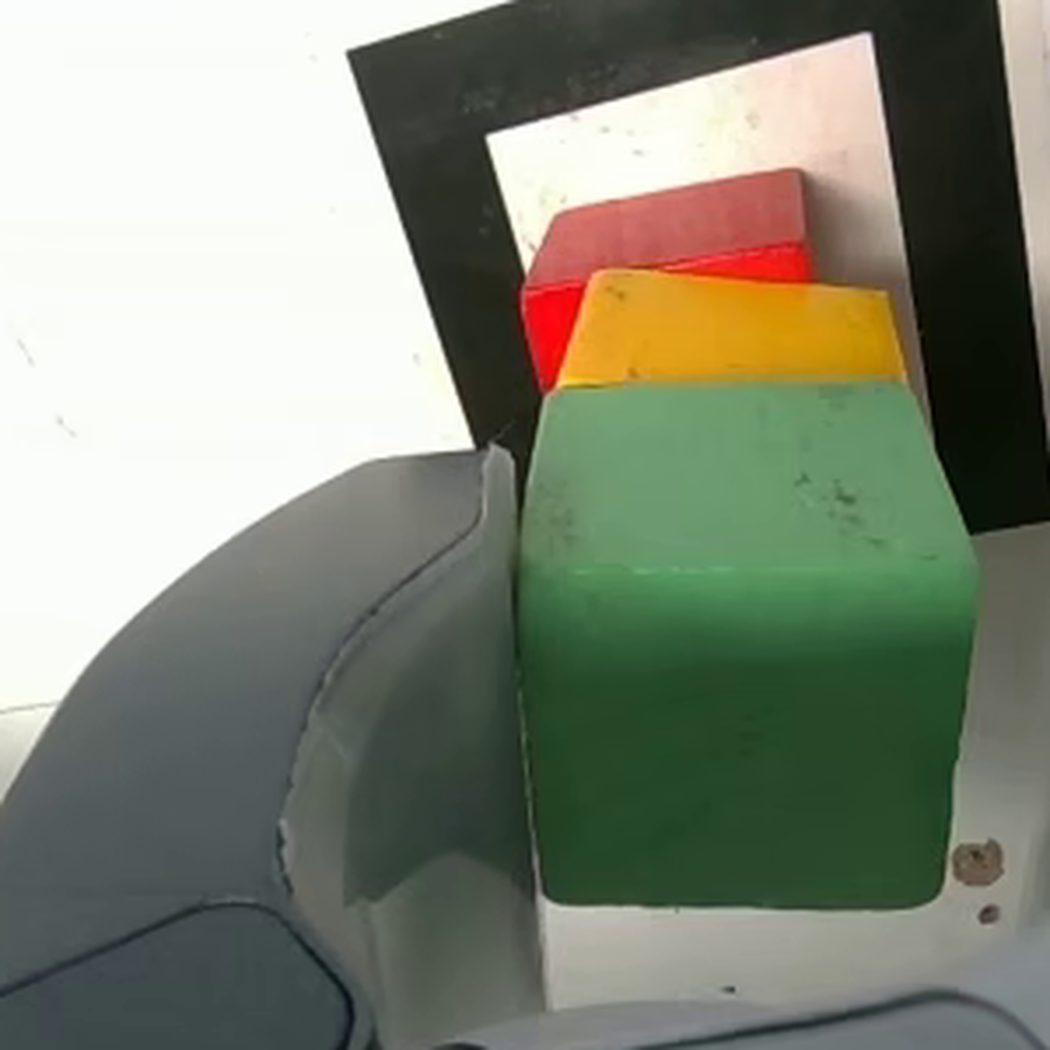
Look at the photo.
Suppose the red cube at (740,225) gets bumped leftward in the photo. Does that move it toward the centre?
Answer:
Yes
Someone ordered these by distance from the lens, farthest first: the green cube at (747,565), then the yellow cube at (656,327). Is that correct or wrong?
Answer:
Wrong
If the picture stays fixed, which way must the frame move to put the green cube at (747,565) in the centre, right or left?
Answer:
Right
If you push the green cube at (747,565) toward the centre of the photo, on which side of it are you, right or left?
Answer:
Right
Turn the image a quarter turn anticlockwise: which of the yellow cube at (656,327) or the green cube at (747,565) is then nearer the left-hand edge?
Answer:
The yellow cube
